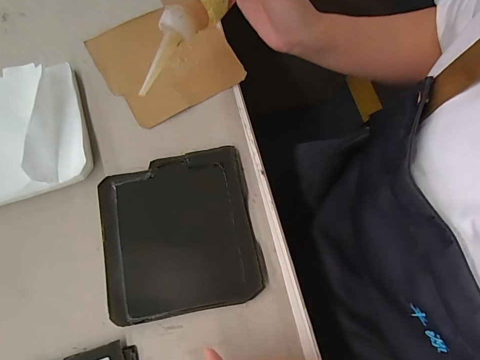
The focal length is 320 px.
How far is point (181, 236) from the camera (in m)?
0.286
